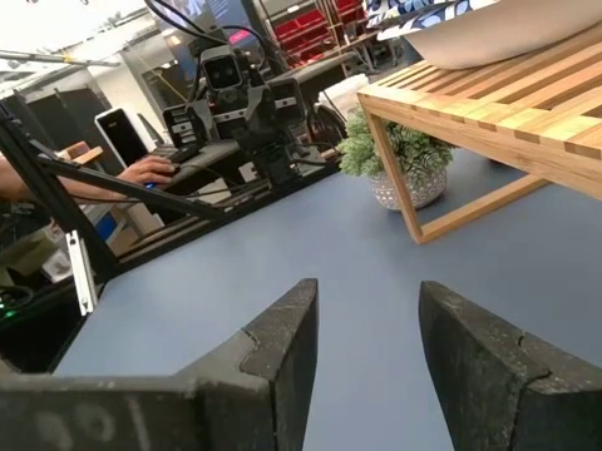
Prompt: Is it the surface at (213, 224) or the surface at (337, 416) that's closer to the camera?
Response: surface at (337, 416)

Prompt: What's the 3D distance the surface at (419, 127) to the surface at (337, 416)? Report lengths in centimetres.
Response: 21.2

Prompt: How much distance separates the camera from the surface at (4, 174)? Report lengths in centimetres.
Response: 79.7

Prompt: the surface at (536, 332) or the surface at (541, 236) nearer to camera
Response: surface at (536, 332)

Prompt: What depth would a depth sensor at the camera report for the surface at (419, 127)? Report lengths in centimetres.
Response: 27.2

Prompt: distance camera the surface at (319, 276)
Report lengths in centimetres.
Response: 45.8

